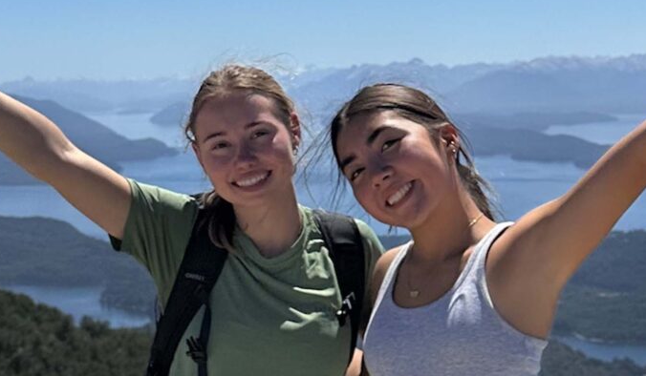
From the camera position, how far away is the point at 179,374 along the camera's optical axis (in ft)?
8.66

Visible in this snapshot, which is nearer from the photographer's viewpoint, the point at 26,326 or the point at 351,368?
the point at 351,368

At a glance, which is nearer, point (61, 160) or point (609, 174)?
point (609, 174)

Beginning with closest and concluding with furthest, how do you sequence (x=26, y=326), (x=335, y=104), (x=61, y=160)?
(x=61, y=160)
(x=335, y=104)
(x=26, y=326)

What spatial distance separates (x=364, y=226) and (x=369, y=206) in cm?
44

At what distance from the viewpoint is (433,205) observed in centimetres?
258

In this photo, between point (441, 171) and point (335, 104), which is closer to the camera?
point (441, 171)

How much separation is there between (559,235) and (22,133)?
1.56 metres

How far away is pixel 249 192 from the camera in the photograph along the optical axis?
8.87 ft

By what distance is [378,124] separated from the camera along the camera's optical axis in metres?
2.63

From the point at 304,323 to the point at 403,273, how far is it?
0.32 metres

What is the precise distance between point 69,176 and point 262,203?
0.57m

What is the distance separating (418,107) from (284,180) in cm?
45

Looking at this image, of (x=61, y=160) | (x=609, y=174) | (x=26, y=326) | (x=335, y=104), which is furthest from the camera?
(x=26, y=326)

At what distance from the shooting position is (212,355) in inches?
101

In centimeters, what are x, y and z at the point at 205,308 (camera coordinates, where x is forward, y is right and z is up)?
(263, -33, -34)

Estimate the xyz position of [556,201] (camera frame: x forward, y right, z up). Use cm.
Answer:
(232, 58, -3)

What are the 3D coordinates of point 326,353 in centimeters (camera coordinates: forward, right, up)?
(263, 1, -47)

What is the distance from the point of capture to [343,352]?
2691 mm

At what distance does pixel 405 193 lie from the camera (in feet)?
8.46

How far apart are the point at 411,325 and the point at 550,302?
1.17 ft

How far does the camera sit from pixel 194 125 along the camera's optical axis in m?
2.84

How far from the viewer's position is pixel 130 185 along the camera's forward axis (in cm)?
280
